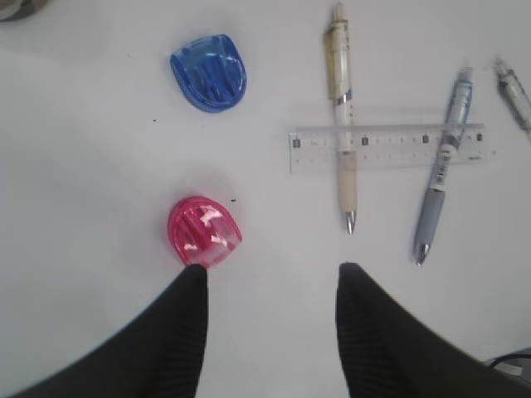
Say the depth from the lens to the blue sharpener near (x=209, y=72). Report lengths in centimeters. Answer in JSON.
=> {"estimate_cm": 22.3}
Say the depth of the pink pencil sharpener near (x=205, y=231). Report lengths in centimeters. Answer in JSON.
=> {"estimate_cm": 22.8}
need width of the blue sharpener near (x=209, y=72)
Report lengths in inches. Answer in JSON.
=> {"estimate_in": 1.5}
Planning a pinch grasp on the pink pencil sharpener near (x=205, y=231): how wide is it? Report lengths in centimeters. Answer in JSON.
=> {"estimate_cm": 3.6}
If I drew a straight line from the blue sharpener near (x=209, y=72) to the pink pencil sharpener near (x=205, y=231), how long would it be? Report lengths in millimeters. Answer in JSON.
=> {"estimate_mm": 88}
